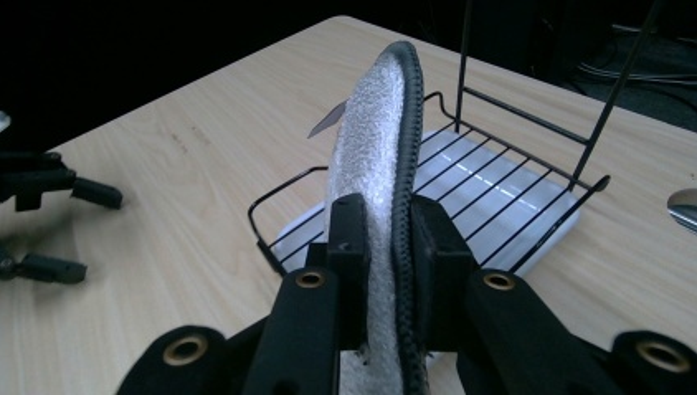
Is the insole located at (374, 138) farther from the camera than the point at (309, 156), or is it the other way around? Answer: point at (309, 156)
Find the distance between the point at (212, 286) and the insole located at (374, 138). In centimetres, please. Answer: 21.4
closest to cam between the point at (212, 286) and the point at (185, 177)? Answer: point at (212, 286)
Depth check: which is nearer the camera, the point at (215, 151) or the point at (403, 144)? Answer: point at (403, 144)
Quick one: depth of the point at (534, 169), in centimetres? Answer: 30.3
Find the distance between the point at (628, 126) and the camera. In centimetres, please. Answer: 31.8
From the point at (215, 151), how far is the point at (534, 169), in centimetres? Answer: 31.6
